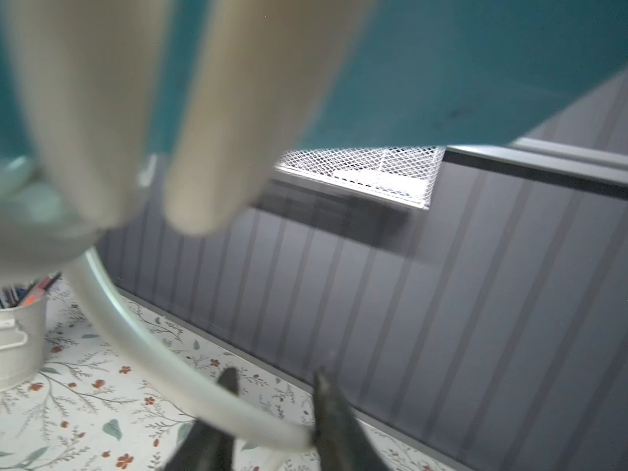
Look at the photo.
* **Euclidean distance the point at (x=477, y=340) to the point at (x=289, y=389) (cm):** 31.6
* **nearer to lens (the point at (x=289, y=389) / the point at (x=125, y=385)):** point at (x=125, y=385)
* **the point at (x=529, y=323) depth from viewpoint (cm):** 43.8
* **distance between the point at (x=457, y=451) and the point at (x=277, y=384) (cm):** 31.4
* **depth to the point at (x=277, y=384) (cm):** 47.3
